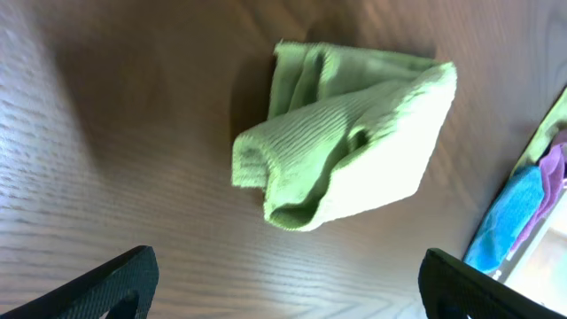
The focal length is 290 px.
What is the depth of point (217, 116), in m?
0.155
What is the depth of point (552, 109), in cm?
49.8
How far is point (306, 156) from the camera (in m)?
0.140
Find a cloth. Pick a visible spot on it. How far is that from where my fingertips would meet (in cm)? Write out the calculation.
Where the fingertips would meet: pixel (282, 261), depth ≈ 9.5 cm
Cloth: pixel (345, 168), depth ≈ 15.3 cm
Forward = object depth - fingertip depth = 15.3 - 9.5 = 5.8 cm
Right of the fingertips ≈ 3.3 cm
Down from the fingertips ≈ -2.9 cm
Distance = √(forward² + right² + down²) = √(5.8² + 3.3² + (-2.9)²) = 7.3 cm
